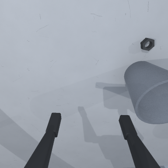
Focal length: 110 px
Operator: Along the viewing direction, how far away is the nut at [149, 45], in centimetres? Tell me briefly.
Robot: Roughly 17 centimeters.
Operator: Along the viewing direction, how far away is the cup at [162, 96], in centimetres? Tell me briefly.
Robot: Roughly 17 centimeters.
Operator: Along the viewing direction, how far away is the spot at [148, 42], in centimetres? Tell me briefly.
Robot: Roughly 17 centimeters.
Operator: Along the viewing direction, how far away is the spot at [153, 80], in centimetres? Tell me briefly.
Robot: Roughly 12 centimeters.
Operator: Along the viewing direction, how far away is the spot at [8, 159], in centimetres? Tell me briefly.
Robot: Roughly 37 centimeters.
